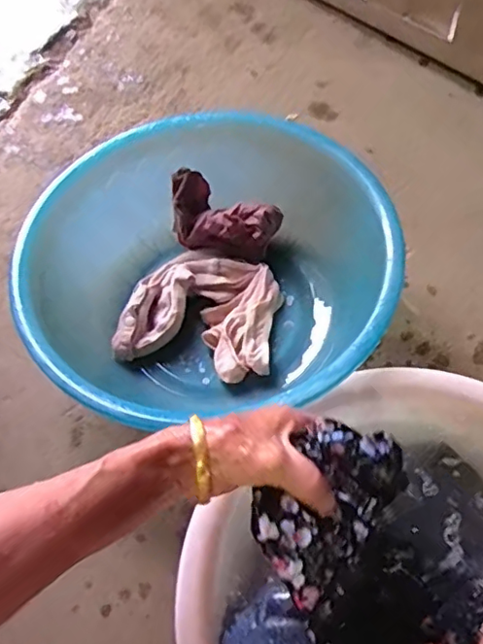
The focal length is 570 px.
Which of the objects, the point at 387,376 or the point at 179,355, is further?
the point at 179,355

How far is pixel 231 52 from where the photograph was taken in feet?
2.994

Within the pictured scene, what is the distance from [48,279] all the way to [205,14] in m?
0.606

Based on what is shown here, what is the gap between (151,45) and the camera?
931mm

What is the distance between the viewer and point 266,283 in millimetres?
674

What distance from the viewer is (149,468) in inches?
14.17

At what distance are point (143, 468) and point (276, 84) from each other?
70.5 cm

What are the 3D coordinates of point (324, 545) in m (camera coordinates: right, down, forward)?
(0.052, 0.140, 0.356)

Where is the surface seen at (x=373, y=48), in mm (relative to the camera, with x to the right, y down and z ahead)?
(217, -450, 925)

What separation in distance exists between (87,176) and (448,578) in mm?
548

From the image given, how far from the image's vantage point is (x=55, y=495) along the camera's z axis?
1.110ft

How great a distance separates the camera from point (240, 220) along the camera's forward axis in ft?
2.197

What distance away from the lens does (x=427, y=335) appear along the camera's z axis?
2.168ft

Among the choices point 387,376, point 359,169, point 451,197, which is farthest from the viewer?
point 451,197

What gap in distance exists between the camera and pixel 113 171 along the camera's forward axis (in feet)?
2.184

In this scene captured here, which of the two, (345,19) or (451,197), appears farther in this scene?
(345,19)

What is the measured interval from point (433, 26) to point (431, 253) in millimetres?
372

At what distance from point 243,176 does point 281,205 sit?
0.197 ft

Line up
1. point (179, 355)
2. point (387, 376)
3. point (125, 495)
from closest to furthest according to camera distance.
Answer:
point (125, 495), point (387, 376), point (179, 355)

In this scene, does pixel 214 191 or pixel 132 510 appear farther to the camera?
pixel 214 191

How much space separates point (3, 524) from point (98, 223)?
0.420m

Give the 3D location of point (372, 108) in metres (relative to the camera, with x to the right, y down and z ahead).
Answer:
(0.201, -0.328, 0.864)

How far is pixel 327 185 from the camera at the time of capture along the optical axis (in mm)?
695
